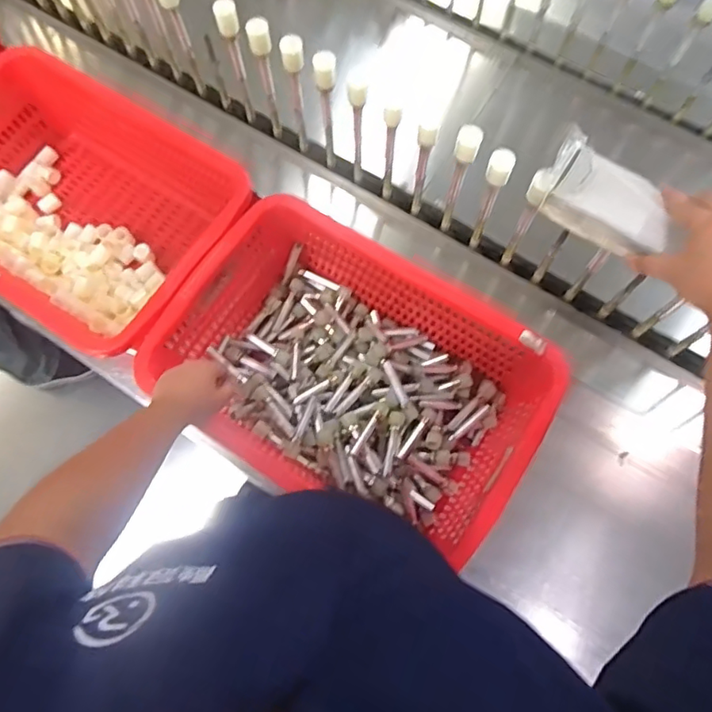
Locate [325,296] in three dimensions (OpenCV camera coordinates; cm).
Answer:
(-5.0, -9.8, 90.2)

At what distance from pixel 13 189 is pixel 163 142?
0.273 meters

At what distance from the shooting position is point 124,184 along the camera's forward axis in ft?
3.287

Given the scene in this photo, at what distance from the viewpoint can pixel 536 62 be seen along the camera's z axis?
88.6cm

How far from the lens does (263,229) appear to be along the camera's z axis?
0.824 m

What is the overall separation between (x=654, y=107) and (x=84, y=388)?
1.694 metres

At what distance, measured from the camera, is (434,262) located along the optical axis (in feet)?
2.790

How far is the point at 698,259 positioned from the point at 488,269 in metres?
0.350

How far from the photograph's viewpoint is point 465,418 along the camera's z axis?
841 mm

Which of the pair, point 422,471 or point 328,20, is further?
point 328,20

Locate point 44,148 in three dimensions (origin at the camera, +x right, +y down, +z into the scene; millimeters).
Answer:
(-568, -378, 1005)

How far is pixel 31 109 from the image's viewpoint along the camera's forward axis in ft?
3.171

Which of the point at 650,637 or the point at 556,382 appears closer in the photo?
the point at 650,637

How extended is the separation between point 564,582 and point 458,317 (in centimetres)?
42.6

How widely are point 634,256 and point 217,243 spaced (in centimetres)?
53.9

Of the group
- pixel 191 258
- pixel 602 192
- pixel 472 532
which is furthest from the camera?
pixel 191 258

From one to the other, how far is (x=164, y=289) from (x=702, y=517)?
68.7 cm

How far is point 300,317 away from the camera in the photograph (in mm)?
911

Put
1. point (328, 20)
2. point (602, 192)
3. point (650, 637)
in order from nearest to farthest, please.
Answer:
point (650, 637) → point (602, 192) → point (328, 20)

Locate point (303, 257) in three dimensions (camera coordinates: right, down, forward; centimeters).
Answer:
(-8.5, -15.9, 89.0)

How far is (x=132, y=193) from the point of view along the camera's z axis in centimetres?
100.1

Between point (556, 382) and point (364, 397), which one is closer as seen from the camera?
point (556, 382)

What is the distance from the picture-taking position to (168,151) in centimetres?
99.3
